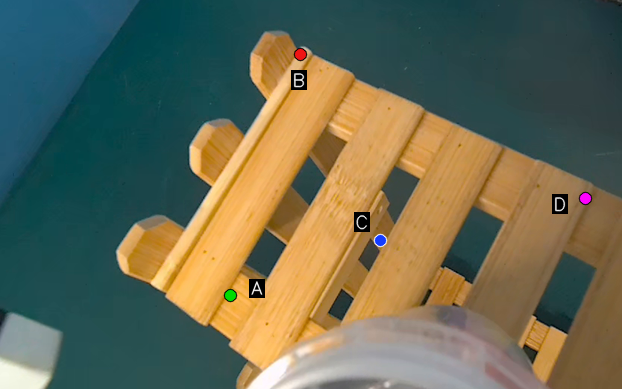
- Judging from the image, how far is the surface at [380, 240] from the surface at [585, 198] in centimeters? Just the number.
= 7.0
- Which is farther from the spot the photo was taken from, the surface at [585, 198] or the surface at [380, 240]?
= surface at [380, 240]
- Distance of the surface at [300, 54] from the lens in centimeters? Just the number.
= 19.3
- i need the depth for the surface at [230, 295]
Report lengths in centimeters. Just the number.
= 17.7
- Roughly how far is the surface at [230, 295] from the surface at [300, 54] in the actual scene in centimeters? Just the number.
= 8.5
